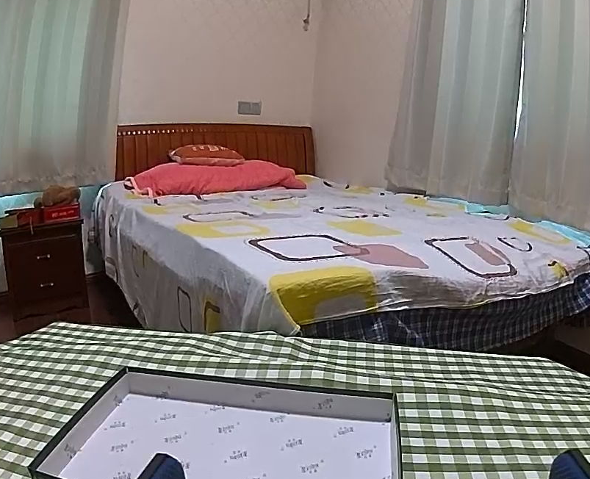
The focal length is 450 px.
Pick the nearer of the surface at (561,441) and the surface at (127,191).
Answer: the surface at (561,441)
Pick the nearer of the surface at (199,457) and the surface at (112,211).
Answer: the surface at (199,457)
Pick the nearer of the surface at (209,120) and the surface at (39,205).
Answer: the surface at (39,205)
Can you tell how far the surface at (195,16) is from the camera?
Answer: around 8.7 feet
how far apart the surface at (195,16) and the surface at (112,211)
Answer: around 4.7 feet
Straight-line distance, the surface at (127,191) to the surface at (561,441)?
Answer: around 7.6 feet
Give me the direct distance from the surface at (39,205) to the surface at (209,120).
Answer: around 3.9 feet
